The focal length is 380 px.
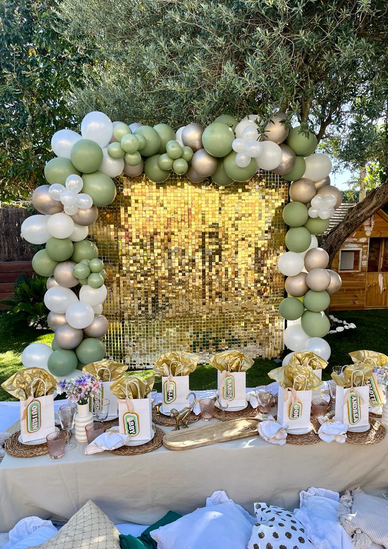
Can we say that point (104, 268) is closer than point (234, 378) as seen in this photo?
No

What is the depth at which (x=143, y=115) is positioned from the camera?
4211mm

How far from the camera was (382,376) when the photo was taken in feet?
6.88

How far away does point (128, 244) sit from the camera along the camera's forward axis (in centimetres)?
429

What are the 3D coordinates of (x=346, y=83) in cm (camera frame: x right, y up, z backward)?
(127, 159, -316)

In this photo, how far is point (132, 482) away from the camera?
6.01 feet

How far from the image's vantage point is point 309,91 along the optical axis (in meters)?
2.93

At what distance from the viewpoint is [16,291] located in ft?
19.6

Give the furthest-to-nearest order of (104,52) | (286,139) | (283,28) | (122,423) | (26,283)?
1. (26,283)
2. (104,52)
3. (286,139)
4. (283,28)
5. (122,423)

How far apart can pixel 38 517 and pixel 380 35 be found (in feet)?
12.7

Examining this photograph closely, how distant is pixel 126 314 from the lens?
4371 mm

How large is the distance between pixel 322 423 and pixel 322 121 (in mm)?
3430

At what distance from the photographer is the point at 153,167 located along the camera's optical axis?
10.6 feet

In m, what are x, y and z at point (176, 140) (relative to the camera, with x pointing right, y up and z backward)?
(-0.15, 1.15, -3.25)

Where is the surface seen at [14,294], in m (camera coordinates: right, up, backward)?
(-2.95, -0.32, -6.23)

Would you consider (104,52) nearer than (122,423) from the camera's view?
No

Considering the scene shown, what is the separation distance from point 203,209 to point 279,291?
135cm

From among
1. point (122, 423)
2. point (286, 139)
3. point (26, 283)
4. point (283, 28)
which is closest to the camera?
point (122, 423)

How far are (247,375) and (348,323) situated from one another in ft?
10.0

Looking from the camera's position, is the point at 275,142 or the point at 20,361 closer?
the point at 275,142

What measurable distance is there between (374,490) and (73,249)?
2.68 meters

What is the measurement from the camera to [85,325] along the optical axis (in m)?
3.12

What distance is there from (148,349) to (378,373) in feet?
9.28
